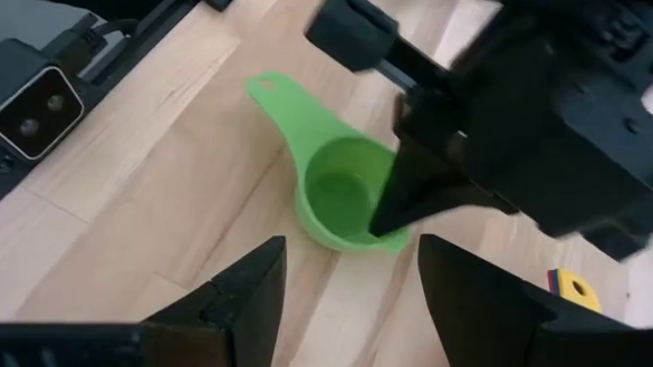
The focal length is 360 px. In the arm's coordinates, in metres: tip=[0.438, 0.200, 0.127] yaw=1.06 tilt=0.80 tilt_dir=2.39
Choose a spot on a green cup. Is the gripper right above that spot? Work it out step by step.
Green cup: pixel (342, 196)
Spot straight below the gripper: (284, 296)
Gap right in the image ≈ 0.035 m
Gap up in the image ≈ 0.065 m
Image right, in the arm's axes = (cos(yaw), sin(yaw)) = (cos(1.06), sin(1.06)) = (0.489, 0.872)
Image up, in the arm's axes = (-sin(yaw), cos(yaw)) = (-0.872, 0.489)
Move = gap right × image right + gap up × image up = 0.035 × (0.489, 0.872) + 0.065 × (-0.872, 0.489) = (-0.040, 0.062) m
Target = tip + move = (0.438, 0.200) + (-0.040, 0.062) = (0.398, 0.262) m
Distance to move = √((-0.040)² + 0.062²) = 0.074 m
Lined up (within 0.02 m)? 0.074 ≥ 0.02, so no
